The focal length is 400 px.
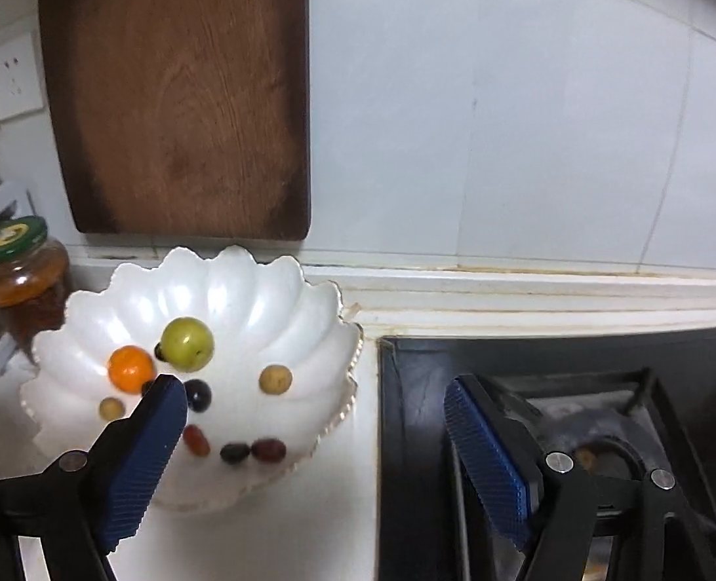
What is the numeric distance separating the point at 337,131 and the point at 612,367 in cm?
36.4

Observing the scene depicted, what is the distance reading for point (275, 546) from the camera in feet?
0.765

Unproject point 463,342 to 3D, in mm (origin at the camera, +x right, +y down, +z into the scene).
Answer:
(107, 53, 397)

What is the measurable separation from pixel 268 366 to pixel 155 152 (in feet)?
0.719

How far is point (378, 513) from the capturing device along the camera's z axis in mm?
258

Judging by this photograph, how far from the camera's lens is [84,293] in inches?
12.94

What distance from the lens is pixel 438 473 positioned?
11.14 inches

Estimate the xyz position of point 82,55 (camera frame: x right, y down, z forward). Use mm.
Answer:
(-245, -213, 257)

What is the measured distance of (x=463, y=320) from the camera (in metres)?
0.429

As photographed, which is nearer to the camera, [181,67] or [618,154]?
[181,67]

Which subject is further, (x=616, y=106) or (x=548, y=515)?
(x=616, y=106)

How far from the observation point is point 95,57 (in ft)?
0.853

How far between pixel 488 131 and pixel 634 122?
171mm

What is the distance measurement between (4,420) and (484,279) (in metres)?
0.522

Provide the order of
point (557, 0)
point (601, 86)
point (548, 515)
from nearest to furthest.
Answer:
point (548, 515) < point (557, 0) < point (601, 86)

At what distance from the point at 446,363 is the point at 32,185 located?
51.6 cm

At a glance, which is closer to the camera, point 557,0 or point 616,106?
point 557,0

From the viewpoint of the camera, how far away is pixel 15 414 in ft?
0.911

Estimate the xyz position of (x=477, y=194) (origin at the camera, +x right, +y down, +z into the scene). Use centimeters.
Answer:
(11.8, -9.3, 37.8)

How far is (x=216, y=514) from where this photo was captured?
0.812 feet

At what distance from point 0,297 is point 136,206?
6.58 inches

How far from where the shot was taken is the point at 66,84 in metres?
0.272

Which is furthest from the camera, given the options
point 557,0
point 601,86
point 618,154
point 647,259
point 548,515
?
point 647,259
